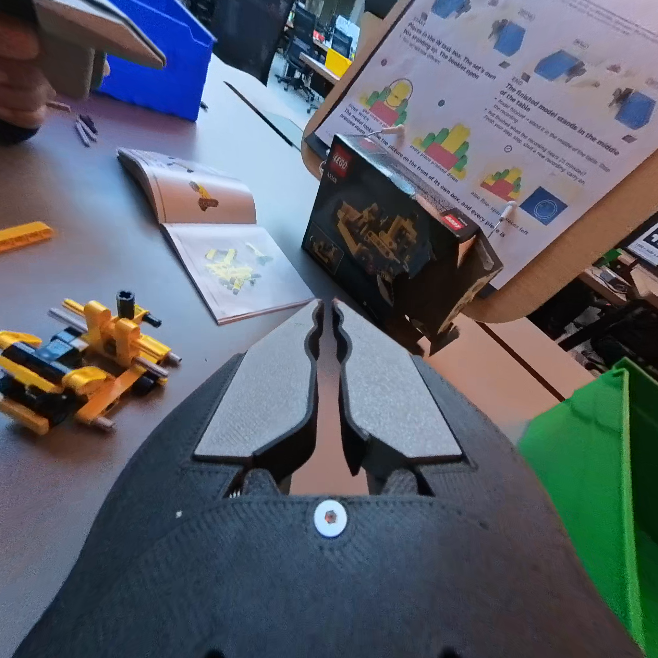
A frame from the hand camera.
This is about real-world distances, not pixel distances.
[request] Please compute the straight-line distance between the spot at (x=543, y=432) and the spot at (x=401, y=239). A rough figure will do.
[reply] Roughly 21 centimeters
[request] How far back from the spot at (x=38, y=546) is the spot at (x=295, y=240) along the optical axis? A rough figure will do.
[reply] Roughly 22 centimeters
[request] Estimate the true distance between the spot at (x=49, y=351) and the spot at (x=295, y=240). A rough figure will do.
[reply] Roughly 26 centimeters
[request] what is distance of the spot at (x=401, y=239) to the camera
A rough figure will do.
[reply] Roughly 23 centimeters
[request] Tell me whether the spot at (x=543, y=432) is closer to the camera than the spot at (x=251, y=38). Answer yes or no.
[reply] Yes
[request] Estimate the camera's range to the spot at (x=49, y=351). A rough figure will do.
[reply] Roughly 12 centimeters
